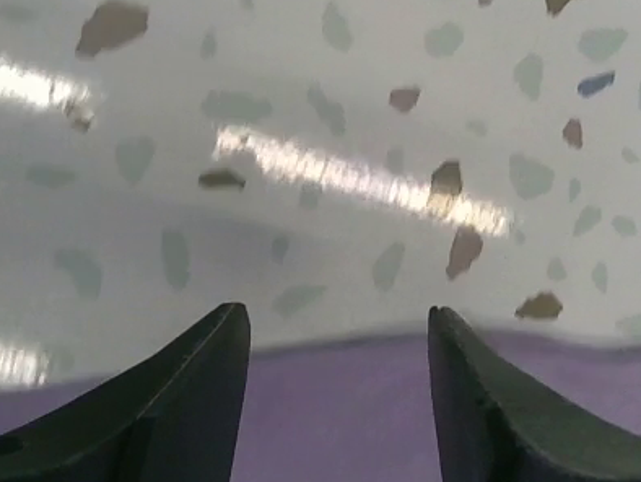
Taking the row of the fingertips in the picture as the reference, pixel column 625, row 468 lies below it.
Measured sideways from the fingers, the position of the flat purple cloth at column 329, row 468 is 0.7 centimeters to the left.
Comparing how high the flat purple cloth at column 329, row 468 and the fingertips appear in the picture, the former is lower.
